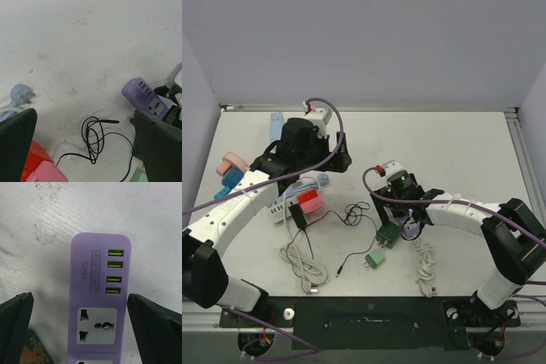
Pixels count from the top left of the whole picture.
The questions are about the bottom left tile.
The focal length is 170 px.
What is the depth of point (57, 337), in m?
0.177
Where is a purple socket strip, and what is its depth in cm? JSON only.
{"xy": [96, 299], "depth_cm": 14.1}
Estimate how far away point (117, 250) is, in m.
0.135
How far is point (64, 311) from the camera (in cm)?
17.3
